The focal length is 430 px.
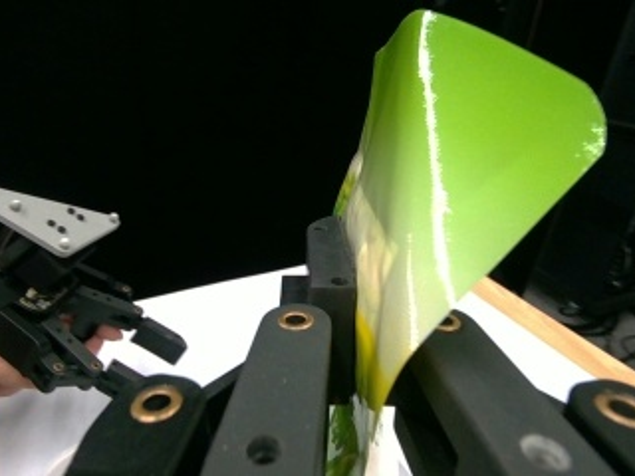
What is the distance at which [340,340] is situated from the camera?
3.30 inches

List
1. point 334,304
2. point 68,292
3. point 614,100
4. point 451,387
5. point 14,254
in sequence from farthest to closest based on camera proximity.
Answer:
point 614,100, point 68,292, point 14,254, point 334,304, point 451,387

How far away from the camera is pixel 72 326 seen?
322 millimetres

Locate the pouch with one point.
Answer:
(451, 189)

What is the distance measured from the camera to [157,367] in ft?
1.302

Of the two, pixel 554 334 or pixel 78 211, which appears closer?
pixel 78 211

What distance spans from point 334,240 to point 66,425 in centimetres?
35.2

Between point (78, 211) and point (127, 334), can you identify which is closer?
point (78, 211)

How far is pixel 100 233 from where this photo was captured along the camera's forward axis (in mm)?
273

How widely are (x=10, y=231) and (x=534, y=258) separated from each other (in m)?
1.446

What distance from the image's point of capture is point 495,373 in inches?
2.43

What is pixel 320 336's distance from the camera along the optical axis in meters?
0.070

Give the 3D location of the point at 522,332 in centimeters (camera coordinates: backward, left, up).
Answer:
(-46.2, -21.8, -10.0)

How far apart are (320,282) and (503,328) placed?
17.39 inches

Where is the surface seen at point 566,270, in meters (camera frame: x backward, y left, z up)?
(-1.431, -0.818, -0.108)

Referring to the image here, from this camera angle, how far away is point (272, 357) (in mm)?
65

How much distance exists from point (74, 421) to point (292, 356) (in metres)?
0.366

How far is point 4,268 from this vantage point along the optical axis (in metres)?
0.257
